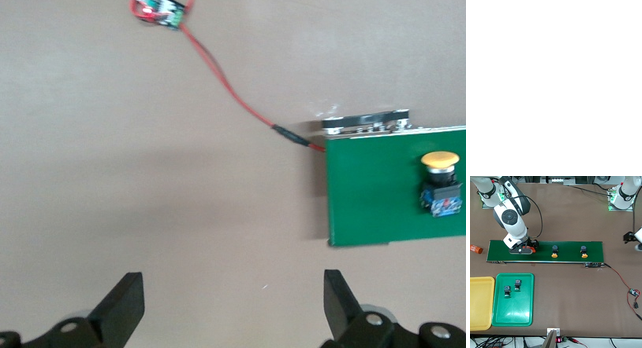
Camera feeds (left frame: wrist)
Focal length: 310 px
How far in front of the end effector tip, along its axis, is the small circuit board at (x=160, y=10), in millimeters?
roughly 263 mm
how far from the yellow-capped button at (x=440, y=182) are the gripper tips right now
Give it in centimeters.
roughly 32.5 cm
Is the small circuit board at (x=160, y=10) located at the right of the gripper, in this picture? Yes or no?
no
